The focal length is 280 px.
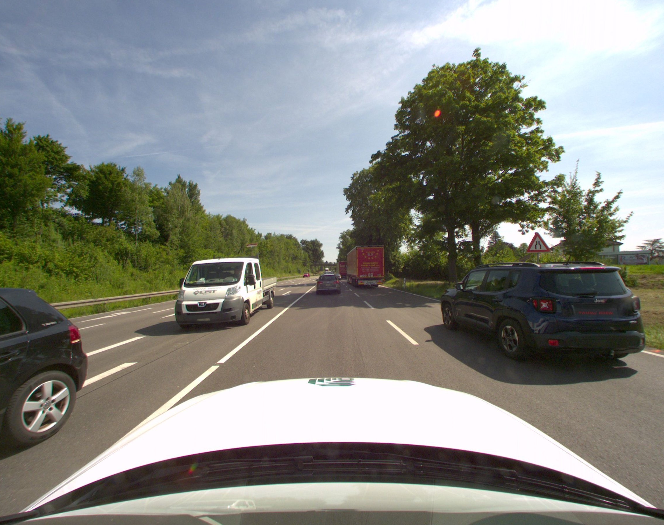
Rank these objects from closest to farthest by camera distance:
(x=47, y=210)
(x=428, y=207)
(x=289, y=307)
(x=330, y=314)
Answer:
(x=330, y=314)
(x=289, y=307)
(x=428, y=207)
(x=47, y=210)

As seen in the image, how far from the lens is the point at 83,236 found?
29.1 meters

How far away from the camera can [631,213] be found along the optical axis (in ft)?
47.1

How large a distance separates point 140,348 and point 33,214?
28445 mm

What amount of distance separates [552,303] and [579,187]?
577 inches

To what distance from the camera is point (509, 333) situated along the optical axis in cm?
486

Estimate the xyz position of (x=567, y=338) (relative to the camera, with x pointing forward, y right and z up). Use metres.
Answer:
(3.79, 3.13, -1.00)

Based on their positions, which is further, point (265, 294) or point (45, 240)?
point (45, 240)

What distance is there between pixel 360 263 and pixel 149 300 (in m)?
17.0

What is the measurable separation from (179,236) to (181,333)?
1423 inches

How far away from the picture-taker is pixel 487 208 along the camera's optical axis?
20.4 meters

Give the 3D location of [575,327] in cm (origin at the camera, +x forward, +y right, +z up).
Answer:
(379, 323, -85)

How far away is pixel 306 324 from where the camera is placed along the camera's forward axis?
8393 millimetres

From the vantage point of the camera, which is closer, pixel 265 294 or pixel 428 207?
pixel 265 294

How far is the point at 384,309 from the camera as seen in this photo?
11.5 meters

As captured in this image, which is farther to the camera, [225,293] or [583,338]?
[225,293]

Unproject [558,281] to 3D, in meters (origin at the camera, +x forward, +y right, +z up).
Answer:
(4.12, 3.26, -0.27)

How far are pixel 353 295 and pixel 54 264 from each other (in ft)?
75.6

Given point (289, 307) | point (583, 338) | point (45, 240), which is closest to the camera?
point (583, 338)

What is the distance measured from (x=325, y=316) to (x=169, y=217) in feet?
123

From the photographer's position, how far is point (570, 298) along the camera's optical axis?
389cm

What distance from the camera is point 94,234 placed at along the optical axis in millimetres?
28187

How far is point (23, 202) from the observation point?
69.0ft
